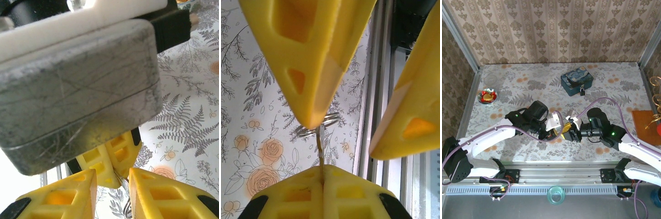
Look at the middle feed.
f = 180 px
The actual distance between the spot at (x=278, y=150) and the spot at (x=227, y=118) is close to 7.7 centimetres.
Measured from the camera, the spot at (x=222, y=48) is 23.7 centimetres away.
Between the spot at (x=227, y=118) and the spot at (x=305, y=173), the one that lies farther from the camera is the spot at (x=227, y=118).
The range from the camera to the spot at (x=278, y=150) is 22.5 centimetres.
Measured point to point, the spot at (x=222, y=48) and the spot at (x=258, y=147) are 14.7 centimetres apart.
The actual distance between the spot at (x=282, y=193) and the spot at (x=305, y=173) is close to 1.7 centimetres.
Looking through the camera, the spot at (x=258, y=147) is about 21.9 centimetres away.
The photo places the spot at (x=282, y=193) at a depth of 6.5 centimetres.
